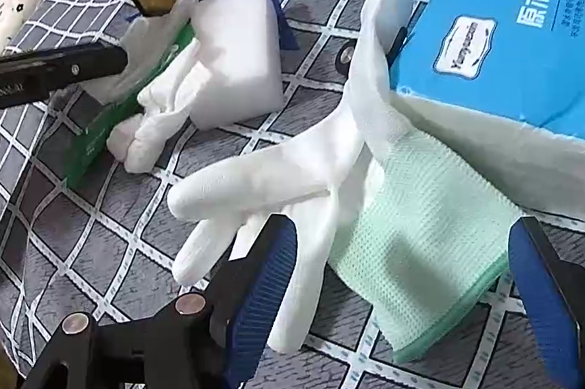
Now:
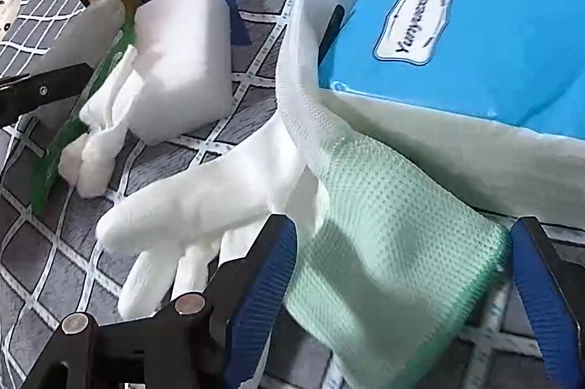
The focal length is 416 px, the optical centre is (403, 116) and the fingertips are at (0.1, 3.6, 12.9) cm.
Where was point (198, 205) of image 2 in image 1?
[265, 181]
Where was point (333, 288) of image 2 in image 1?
[379, 254]
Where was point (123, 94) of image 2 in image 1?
[188, 83]
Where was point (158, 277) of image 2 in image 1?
[215, 244]
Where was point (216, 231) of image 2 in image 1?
[277, 204]
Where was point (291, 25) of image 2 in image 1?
[365, 39]
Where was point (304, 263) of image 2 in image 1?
[356, 232]
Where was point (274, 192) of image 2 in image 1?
[332, 175]
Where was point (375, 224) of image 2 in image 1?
[422, 204]
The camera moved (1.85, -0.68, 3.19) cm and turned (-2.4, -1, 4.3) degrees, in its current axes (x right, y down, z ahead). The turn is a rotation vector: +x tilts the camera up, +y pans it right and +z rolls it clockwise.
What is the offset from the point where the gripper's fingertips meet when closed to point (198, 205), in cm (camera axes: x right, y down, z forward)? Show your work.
In image 1: (265, 181)
Lens distortion: too large to triangulate
Depth by eye ≈ 12.3 cm
Right of the camera ≈ -6.7 cm
Down from the camera ≈ 2.9 cm
From the fingertips = (right, down, depth) - fingertips = (-6.7, 2.9, 12.3) - (0.1, 3.6, 12.9) = (-6.8, -0.7, -0.6) cm
Between the fingers? no
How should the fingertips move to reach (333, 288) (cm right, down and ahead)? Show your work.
In image 1: (379, 254)
Lens distortion: too large to triangulate
Depth by eye ≈ 11.1 cm
Right of the camera ≈ -2.0 cm
Down from the camera ≈ 4.9 cm
From the fingertips = (right, down, depth) - fingertips = (-2.0, 4.9, 11.1) - (0.1, 3.6, 12.9) = (-2.1, 1.3, -1.8) cm
Between the fingers? maybe
